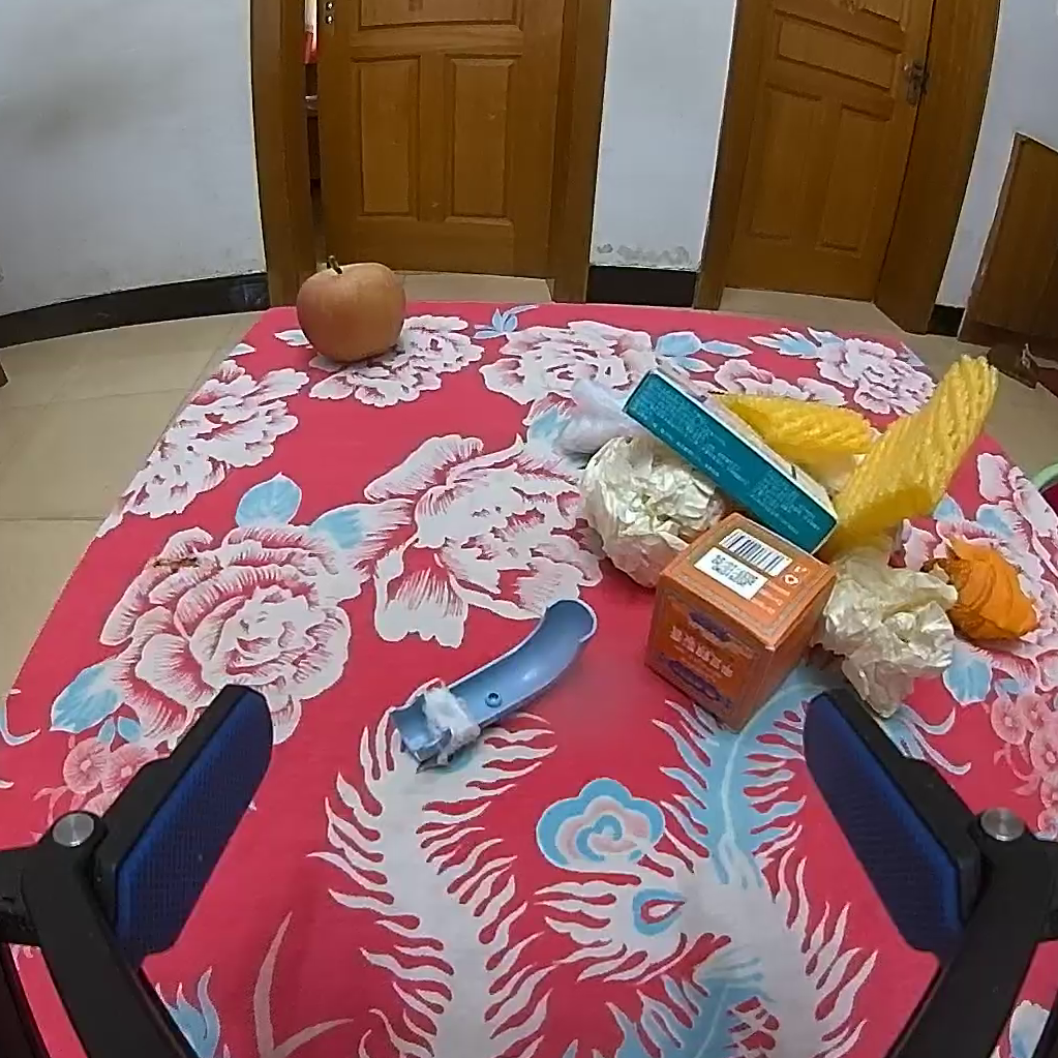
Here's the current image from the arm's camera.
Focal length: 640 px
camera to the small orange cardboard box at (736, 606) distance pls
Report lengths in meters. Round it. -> 0.18 meters
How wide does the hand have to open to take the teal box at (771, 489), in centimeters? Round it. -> 2 centimeters
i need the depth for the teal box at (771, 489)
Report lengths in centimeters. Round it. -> 22 centimeters
